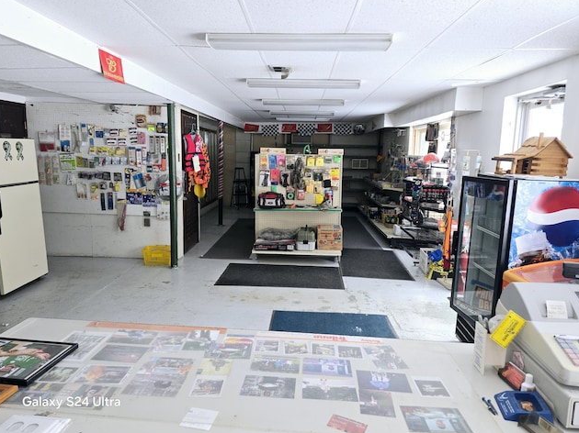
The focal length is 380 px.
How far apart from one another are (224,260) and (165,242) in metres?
0.98

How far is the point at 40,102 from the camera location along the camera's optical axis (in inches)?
230

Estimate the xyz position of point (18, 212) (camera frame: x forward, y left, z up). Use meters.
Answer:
(4.68, 3.30, 0.05)

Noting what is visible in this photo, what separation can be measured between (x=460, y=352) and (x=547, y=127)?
3.53 metres

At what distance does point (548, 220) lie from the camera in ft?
9.22

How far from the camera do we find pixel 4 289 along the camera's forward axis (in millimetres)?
4453

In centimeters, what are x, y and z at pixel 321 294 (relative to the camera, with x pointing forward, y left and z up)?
(479, -40, -98)

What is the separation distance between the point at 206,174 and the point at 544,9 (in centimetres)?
558

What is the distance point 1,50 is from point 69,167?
135 inches

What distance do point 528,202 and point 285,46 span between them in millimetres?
2253

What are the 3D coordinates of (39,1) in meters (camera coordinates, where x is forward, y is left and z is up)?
(2.46, 1.61, 1.38)

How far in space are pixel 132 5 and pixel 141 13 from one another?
131mm

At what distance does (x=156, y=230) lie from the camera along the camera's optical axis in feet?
20.2

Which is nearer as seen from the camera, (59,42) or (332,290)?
(59,42)

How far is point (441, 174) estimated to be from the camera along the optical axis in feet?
23.0

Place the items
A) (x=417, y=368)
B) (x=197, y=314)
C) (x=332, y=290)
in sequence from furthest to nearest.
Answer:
(x=332, y=290) > (x=197, y=314) > (x=417, y=368)

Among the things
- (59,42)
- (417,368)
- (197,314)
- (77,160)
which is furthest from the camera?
(77,160)

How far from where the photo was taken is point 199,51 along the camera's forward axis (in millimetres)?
3621

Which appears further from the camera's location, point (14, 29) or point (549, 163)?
point (549, 163)

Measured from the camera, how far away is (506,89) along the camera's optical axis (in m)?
4.60

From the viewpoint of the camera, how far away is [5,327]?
3.81 m

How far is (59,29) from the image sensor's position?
116 inches

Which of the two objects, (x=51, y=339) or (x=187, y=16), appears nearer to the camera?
(x=51, y=339)
